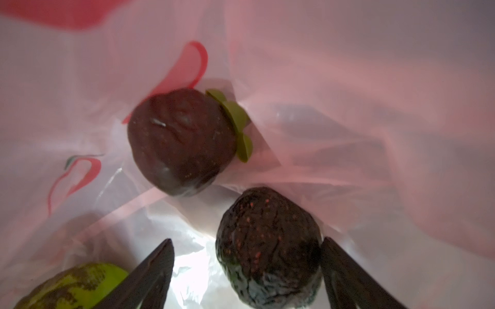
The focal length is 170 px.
Would 'it's to the right of the light green netted fruit seen at column 80, row 286' be a correct hint for locating the dark brown fruit seen at column 181, row 133 in this photo?
Answer:
Yes.
If a caption for this image read 'the light green netted fruit seen at column 80, row 286 is on the right, the dark brown fruit seen at column 181, row 133 is on the left', would the caption contain an error?
Answer:
Yes.
If this photo were rotated a quarter turn clockwise, which part would the plastic bag seen at column 360, row 83 end up in, bottom or top?
Answer:
Bottom.
Moving the plastic bag seen at column 360, row 83 the greatest distance sideways to touch a side border, which border, left or right, would it touch?
Answer:
Left.
